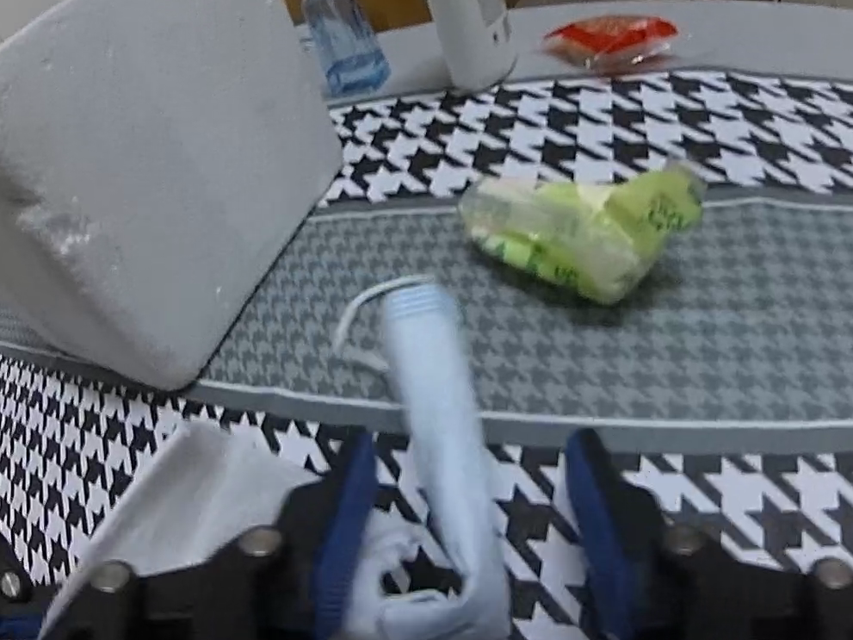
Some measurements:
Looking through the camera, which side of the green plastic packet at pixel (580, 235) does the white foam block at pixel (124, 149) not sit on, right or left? Right.
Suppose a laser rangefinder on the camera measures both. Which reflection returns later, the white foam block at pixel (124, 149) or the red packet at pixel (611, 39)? The red packet.
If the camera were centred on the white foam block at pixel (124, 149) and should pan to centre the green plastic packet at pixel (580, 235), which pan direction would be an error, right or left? Left.
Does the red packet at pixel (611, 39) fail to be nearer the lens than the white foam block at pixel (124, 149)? Yes.
